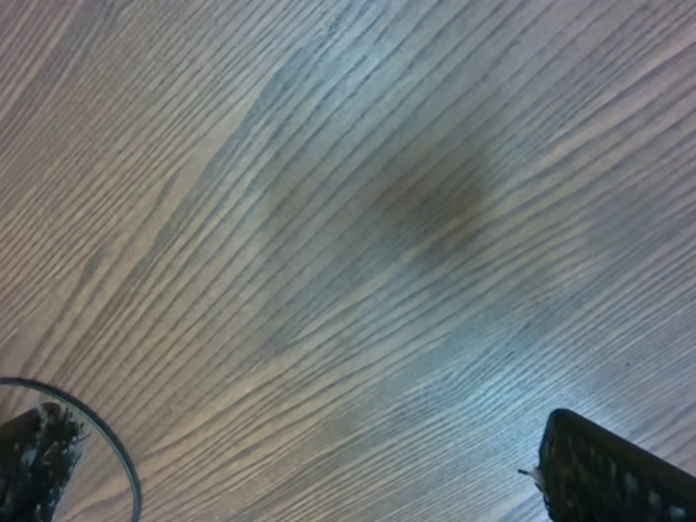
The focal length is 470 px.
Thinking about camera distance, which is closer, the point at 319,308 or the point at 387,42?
the point at 387,42

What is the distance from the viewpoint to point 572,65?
0.779 ft

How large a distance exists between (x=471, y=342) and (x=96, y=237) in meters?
0.234

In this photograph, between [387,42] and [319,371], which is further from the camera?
[319,371]

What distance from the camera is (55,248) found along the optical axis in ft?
0.929

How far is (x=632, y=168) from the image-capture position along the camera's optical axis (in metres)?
0.247

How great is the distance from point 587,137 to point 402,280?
11.9 cm

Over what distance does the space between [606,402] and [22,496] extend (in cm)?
29.0

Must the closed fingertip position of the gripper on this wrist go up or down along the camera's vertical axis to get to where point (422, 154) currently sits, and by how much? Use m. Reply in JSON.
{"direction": "up", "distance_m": 0.091}

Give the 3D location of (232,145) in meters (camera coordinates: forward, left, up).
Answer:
(0.259, 0.065, 0.065)

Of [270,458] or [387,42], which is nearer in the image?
[387,42]

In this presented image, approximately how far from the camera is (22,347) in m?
0.303

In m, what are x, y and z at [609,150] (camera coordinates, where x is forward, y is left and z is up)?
(0.246, -0.132, 0.056)

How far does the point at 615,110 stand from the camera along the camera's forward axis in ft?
0.792

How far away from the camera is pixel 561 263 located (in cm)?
26.2

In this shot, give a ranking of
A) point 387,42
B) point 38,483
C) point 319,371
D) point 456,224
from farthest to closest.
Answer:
point 319,371, point 456,224, point 387,42, point 38,483

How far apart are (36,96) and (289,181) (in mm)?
158

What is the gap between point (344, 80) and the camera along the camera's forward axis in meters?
0.247

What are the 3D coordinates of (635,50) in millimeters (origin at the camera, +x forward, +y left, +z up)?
(234, -138, 101)

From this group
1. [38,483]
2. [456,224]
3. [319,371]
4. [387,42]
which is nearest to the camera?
[38,483]

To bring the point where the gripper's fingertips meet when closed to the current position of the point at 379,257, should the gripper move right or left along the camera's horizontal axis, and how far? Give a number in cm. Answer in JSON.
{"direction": "right", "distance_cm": 2.4}

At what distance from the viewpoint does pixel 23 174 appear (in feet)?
0.896

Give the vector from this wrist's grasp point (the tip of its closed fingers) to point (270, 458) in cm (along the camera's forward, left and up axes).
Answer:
(21.3, 4.5, -9.6)

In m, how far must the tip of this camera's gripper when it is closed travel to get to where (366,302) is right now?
0.182

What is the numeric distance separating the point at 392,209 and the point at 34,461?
0.686ft

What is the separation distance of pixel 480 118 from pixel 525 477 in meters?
0.216

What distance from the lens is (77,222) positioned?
0.278 metres
